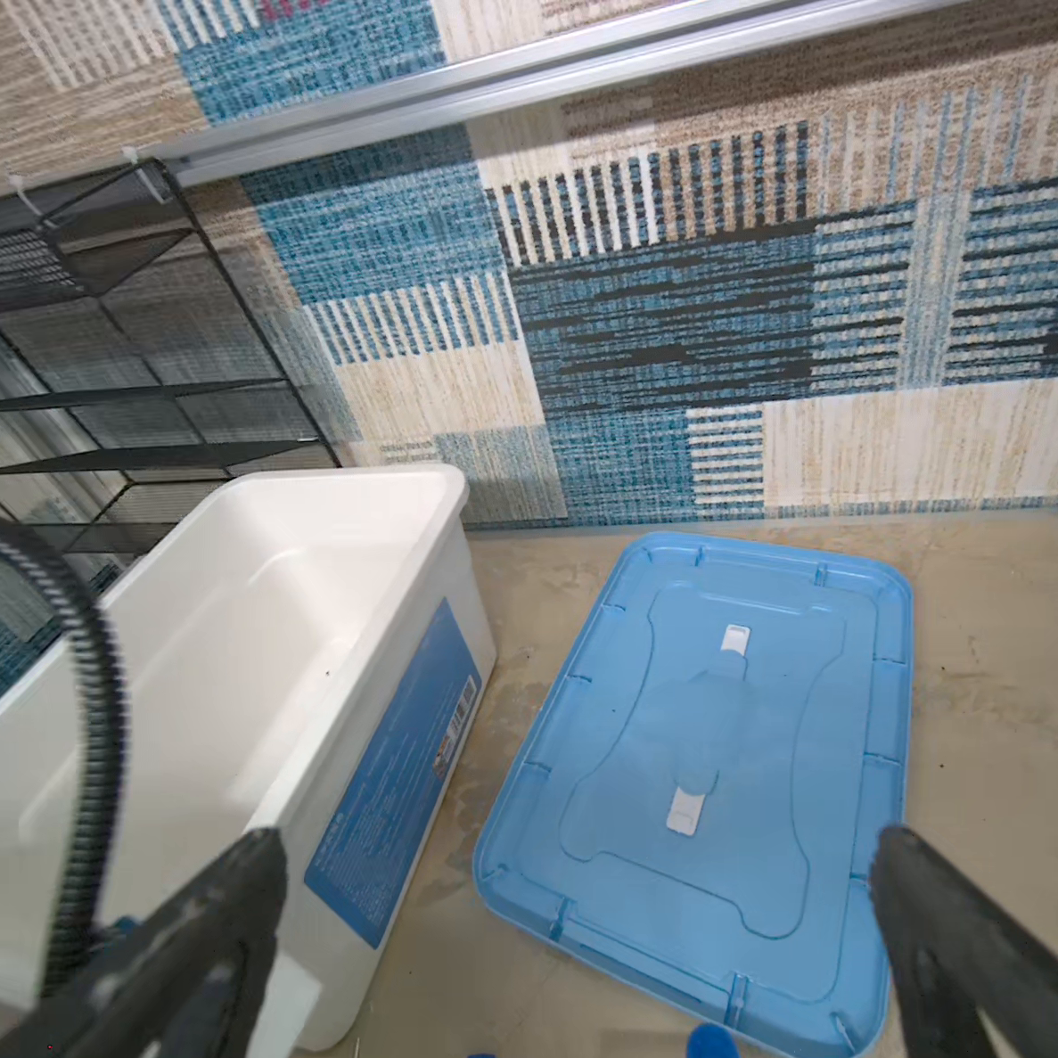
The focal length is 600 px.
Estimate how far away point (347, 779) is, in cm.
33.0
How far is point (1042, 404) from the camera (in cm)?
49.9
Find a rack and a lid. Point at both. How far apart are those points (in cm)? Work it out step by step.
Rack: pixel (169, 429), depth ≈ 69.8 cm
Lid: pixel (699, 799), depth ≈ 39.8 cm
Offset across the image ≈ 61.8 cm
Depth offset = 69.8 - 39.8 = 30.0 cm
Straight-line distance = sqrt(offset across the image^2 + depth offset^2) = sqrt(61.8^2 + 30.0^2) = 68.7 cm
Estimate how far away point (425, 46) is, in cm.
42.9
